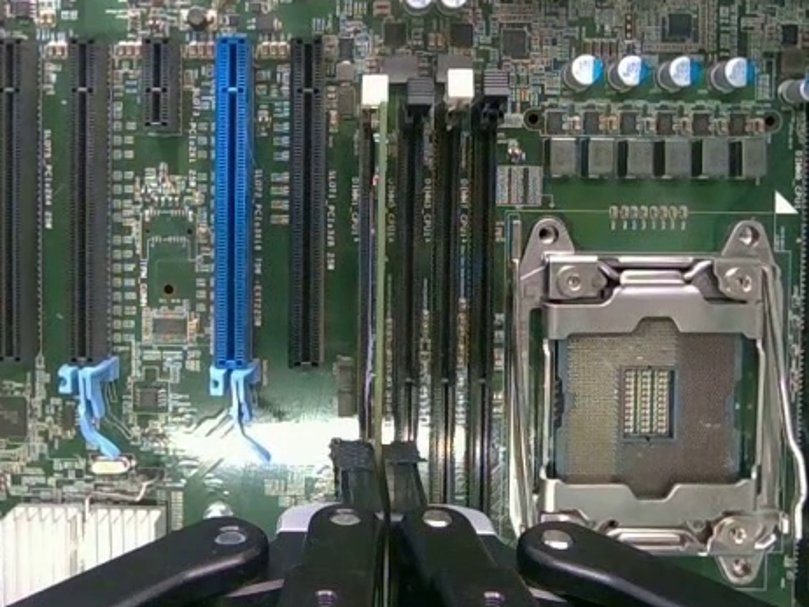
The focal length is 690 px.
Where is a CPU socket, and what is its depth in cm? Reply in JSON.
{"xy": [648, 373], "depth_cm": 19.2}
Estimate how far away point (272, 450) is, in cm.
19.7
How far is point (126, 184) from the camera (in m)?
0.197
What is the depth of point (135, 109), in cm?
19.7
